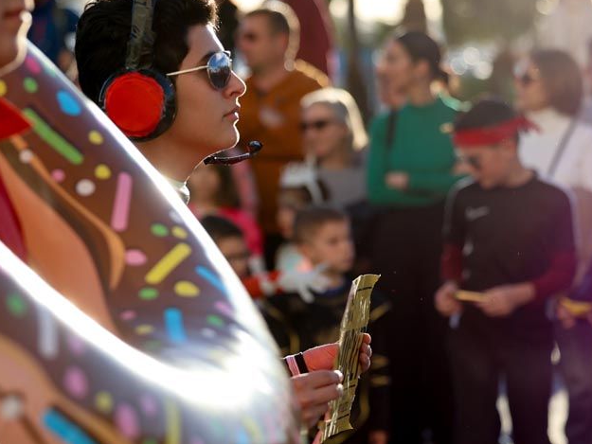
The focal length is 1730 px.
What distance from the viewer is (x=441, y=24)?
138 ft

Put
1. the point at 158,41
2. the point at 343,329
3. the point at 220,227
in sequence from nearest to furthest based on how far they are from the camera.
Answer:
the point at 343,329
the point at 158,41
the point at 220,227

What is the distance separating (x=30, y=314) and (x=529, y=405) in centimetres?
514

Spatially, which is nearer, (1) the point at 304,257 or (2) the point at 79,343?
(2) the point at 79,343

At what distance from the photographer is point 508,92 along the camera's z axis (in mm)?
14830

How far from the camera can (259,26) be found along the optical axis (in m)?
7.08

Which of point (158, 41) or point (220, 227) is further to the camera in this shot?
point (220, 227)

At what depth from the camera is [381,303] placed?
20.1 feet

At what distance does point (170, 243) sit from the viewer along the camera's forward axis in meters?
1.59

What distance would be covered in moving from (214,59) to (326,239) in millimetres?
2762

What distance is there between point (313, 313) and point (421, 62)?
5.93 feet

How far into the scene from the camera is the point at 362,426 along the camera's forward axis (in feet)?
19.6

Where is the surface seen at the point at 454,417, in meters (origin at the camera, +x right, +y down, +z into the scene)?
(0.64, 0.79, 7.09)

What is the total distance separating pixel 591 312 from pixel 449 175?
2.79 feet

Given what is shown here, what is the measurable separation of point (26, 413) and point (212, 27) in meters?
2.27

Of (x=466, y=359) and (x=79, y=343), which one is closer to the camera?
(x=79, y=343)

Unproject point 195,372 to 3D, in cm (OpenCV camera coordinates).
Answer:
(-8, 12, 137)

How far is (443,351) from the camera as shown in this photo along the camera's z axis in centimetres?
713

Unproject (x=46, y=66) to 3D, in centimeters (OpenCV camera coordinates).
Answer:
(-26, -16, 176)

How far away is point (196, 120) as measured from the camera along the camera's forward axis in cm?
315

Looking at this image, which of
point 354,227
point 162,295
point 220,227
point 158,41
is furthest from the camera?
point 354,227

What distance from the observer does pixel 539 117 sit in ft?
23.7

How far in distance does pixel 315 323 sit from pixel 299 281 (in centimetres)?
18
